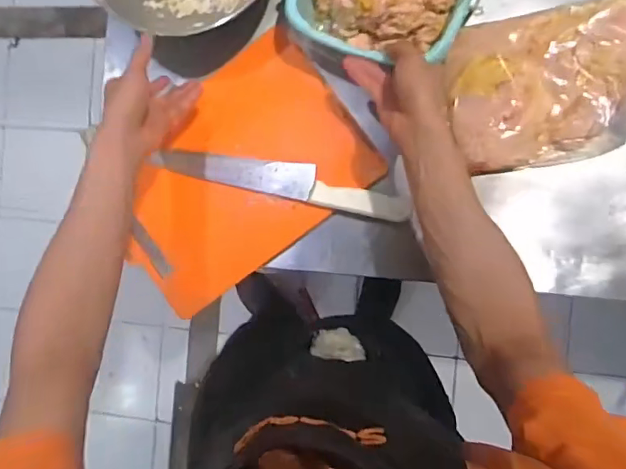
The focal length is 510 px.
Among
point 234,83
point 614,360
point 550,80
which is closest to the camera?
point 550,80

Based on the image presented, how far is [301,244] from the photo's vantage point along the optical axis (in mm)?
696

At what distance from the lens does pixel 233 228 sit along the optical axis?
699 mm

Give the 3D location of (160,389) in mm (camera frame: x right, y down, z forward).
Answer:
(-491, 498, 1640)

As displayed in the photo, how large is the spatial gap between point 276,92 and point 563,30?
361mm

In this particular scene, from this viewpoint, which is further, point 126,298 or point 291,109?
point 126,298

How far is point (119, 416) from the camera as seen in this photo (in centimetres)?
162.0

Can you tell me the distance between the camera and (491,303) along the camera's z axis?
476 millimetres

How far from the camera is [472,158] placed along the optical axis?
0.64 meters

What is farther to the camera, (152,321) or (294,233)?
(152,321)

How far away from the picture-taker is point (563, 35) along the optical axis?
0.61m

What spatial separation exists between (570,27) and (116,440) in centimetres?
163.7

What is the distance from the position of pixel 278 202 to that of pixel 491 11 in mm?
366

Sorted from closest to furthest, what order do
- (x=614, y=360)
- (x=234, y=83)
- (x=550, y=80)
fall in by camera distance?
(x=550, y=80)
(x=234, y=83)
(x=614, y=360)

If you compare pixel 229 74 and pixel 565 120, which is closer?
pixel 565 120

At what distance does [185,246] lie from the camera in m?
0.71

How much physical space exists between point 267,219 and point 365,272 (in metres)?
0.15

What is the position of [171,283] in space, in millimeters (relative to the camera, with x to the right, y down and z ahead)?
(-196, 68, 708)

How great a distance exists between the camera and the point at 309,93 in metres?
0.67

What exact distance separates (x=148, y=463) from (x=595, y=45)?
163.3 centimetres

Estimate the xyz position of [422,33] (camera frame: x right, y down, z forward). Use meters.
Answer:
(0.133, -0.246, 0.623)

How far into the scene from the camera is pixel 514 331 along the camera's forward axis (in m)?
0.46

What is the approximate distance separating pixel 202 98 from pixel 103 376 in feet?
4.15
